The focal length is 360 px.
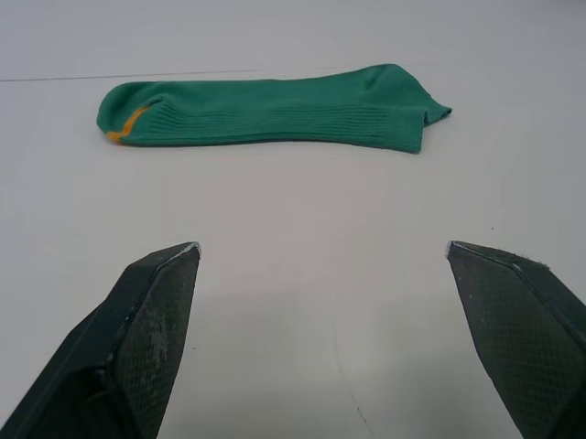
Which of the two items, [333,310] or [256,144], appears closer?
[333,310]

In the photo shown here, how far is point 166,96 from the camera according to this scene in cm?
23.9

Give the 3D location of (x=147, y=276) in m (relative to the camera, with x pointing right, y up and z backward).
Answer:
(-0.029, -0.011, -0.071)

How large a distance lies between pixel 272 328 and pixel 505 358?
74mm

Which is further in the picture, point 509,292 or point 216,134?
point 216,134

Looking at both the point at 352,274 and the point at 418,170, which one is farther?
the point at 418,170

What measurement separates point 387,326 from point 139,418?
88mm

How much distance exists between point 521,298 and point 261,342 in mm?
81

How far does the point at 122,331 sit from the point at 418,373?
0.091m

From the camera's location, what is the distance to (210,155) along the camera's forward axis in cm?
21.3

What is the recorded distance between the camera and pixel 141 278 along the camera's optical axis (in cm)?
7.1

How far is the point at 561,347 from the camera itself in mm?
59

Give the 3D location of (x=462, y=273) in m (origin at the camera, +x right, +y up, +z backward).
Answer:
(0.044, -0.014, -0.093)

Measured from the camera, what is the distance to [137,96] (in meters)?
0.237

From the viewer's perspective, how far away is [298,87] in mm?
261

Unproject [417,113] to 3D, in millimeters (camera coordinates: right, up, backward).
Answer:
(79, 67, -230)

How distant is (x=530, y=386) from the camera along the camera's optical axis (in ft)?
0.220

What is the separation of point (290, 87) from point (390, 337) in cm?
19.7

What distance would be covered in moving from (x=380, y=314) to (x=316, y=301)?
0.078 ft

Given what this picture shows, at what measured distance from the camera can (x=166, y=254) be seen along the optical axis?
0.085 meters

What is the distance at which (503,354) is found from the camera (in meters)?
0.075

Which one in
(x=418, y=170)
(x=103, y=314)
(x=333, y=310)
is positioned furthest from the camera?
(x=418, y=170)

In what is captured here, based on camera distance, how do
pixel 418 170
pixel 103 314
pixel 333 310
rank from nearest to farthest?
pixel 103 314 → pixel 333 310 → pixel 418 170
